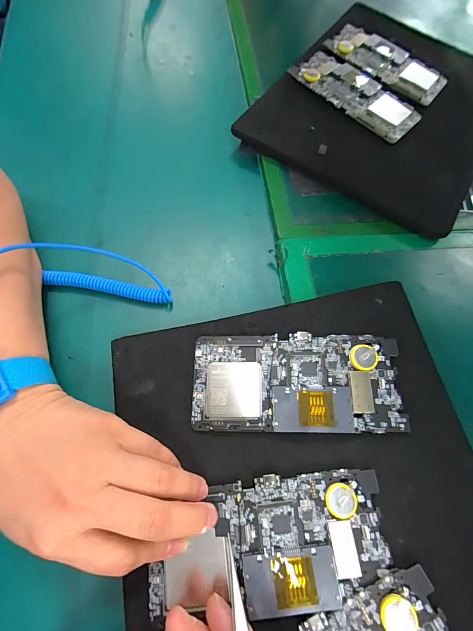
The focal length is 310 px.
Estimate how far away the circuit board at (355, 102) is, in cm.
36.0
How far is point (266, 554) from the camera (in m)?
0.20
